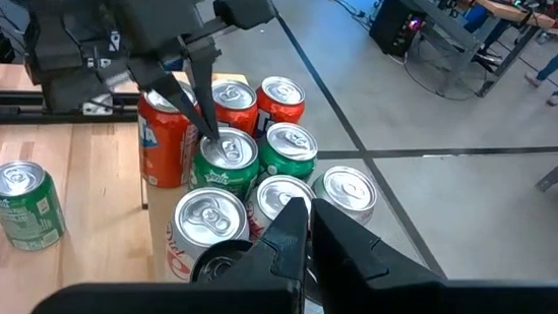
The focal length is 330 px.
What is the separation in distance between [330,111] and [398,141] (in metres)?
0.527

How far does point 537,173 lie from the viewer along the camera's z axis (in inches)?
99.12

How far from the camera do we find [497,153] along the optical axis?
2571 millimetres

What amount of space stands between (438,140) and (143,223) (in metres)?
2.411

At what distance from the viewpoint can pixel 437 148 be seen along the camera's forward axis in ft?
7.813

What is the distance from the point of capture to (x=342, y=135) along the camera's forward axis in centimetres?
220.3

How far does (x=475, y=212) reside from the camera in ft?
6.591

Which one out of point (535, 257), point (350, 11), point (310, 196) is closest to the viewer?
point (310, 196)

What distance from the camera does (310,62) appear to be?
2.817 metres

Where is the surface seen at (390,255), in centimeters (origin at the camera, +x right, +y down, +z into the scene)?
(2.3, 2.0, 6.7)

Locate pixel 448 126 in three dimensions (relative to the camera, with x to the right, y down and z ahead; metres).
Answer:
(1.383, -0.248, 2.647)

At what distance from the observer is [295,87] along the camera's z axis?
0.416 meters

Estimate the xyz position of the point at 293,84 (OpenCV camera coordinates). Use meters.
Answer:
(0.018, -0.092, 0.420)

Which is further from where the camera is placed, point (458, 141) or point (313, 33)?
point (313, 33)

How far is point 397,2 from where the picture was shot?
10.252 feet

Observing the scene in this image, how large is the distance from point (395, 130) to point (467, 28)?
5.439 feet

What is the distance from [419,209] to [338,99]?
1.035 metres

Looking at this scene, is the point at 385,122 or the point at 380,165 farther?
the point at 385,122

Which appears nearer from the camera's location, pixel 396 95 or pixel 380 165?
pixel 380 165

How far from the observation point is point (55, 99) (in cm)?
24.1

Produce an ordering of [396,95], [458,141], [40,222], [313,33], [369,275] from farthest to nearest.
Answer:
[313,33] → [396,95] → [458,141] → [40,222] → [369,275]

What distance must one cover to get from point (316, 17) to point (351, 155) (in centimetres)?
213.9

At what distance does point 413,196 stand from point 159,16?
6.516 ft
